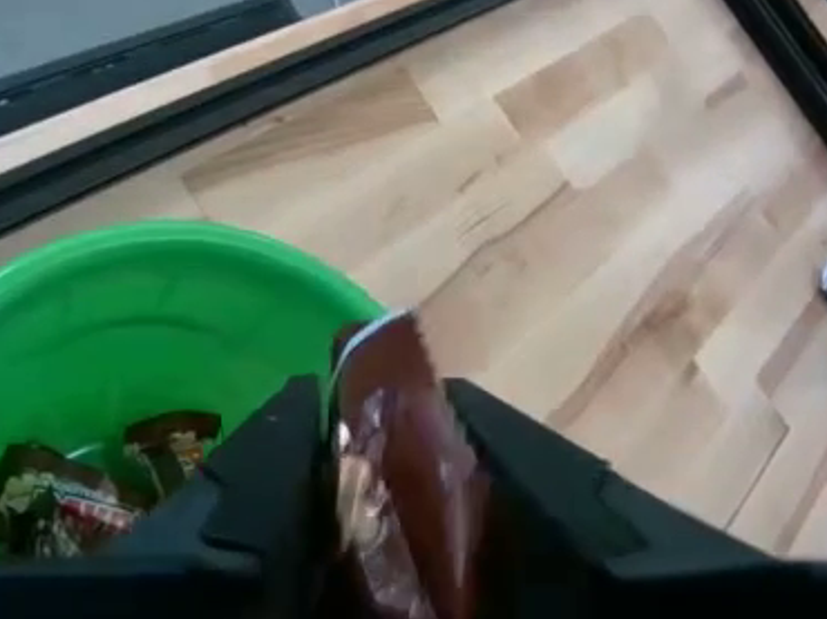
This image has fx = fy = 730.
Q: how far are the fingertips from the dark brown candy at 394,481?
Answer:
approx. 27 millimetres
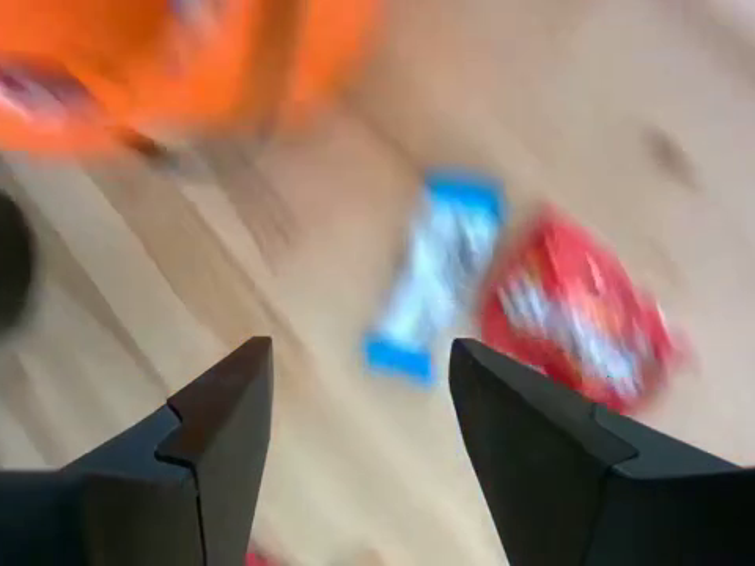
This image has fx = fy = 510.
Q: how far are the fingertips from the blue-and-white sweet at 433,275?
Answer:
approx. 117 millimetres
